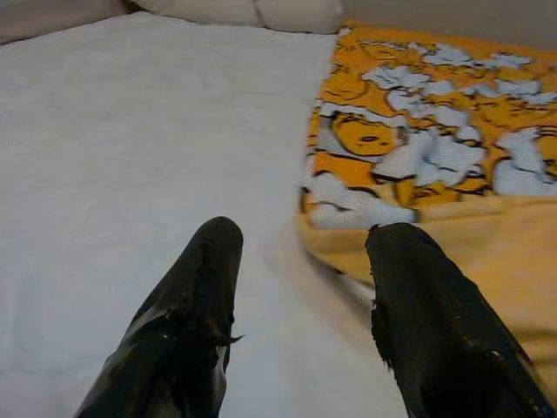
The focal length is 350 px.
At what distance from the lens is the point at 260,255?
350 mm

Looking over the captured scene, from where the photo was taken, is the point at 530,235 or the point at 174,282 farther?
the point at 530,235

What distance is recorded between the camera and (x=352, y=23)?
3.729ft

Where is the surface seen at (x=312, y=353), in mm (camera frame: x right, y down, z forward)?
(27, 114, 278)

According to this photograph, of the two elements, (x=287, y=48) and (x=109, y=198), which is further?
(x=287, y=48)

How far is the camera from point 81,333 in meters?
0.284

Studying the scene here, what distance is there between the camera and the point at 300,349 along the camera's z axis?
280 millimetres

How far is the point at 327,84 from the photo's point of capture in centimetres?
71.4

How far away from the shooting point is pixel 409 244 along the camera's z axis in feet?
0.278

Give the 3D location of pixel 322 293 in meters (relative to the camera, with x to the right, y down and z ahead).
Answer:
(0.040, 0.076, 0.317)

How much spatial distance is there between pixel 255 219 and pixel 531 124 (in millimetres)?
543

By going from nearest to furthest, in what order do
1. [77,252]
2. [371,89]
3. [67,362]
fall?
1. [67,362]
2. [77,252]
3. [371,89]

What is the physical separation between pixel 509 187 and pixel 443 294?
471mm

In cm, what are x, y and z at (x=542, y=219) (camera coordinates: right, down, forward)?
(21.2, 0.9, 28.1)

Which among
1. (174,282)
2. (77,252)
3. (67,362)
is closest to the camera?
(174,282)

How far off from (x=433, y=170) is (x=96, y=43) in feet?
2.748

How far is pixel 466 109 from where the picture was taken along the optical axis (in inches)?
25.98

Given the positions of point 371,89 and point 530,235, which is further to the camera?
point 371,89

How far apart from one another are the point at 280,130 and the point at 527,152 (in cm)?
37.7

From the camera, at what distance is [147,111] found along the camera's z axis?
0.586m

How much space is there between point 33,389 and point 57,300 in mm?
69

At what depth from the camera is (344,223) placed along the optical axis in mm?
291

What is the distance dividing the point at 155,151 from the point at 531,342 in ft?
1.496
